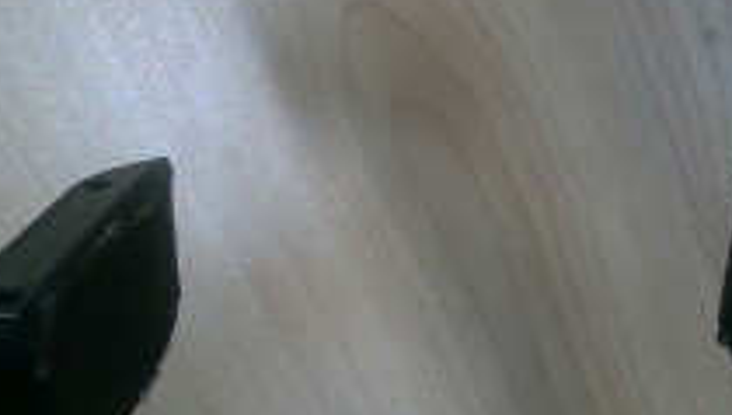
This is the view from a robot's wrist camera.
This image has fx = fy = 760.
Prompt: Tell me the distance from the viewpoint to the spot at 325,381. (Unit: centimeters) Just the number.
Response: 17.3

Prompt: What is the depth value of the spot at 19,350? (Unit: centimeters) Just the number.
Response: 6.6

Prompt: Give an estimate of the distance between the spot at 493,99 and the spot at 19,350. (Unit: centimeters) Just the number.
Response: 10.9

